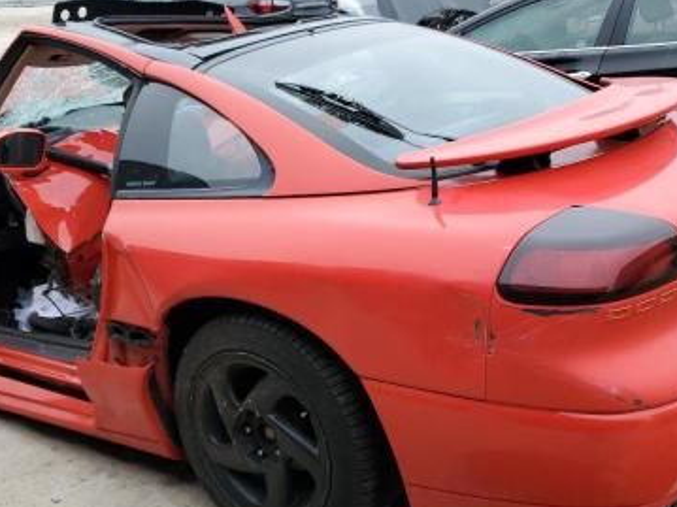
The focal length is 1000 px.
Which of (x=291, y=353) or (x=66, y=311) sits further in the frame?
(x=66, y=311)

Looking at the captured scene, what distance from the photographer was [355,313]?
7.79 feet

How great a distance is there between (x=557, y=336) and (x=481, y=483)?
42 cm

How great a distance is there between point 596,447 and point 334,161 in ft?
3.18

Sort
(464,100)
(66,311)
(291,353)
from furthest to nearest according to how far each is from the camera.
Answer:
(66,311), (464,100), (291,353)

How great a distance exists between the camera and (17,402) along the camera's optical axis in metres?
3.54

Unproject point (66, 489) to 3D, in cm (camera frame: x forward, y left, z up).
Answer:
(324, 90, -78)

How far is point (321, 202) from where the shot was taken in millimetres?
2545

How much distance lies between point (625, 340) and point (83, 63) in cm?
221

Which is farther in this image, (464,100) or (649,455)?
(464,100)

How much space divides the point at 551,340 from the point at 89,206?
189cm

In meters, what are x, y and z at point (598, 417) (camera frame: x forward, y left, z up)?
(2.11, -0.54, -0.34)

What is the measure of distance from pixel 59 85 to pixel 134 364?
1.38 m

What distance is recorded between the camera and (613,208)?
2.27 metres

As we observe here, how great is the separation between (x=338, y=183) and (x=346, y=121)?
27cm

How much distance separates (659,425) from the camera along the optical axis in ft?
6.96

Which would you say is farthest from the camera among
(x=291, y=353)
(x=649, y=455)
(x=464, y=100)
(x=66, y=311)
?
(x=66, y=311)

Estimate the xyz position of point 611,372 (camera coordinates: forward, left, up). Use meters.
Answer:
(2.11, -0.57, -0.25)

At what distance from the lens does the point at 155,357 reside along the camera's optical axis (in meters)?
2.93

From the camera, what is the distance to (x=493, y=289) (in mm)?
2171

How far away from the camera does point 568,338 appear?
2.13 meters

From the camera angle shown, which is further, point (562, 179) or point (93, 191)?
point (93, 191)

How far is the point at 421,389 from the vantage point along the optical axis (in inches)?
91.1
